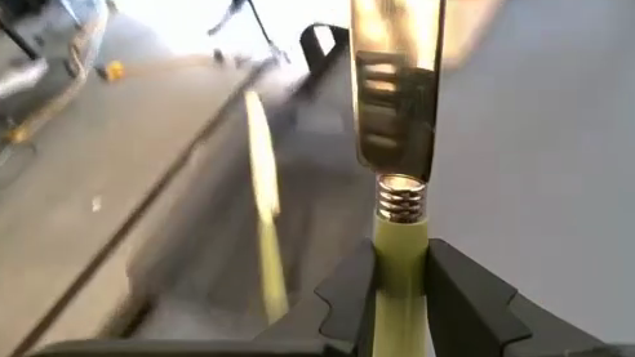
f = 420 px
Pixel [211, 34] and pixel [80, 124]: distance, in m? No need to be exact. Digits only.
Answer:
0.9
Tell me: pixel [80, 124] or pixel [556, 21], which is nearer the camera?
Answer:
pixel [556, 21]
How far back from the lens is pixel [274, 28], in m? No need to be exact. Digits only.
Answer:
2.4
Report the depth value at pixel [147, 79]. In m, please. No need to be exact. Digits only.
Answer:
2.5
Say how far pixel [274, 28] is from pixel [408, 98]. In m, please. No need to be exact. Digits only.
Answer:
2.5
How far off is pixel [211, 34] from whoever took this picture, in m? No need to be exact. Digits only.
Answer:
2.7
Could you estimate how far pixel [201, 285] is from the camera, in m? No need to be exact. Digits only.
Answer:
0.4
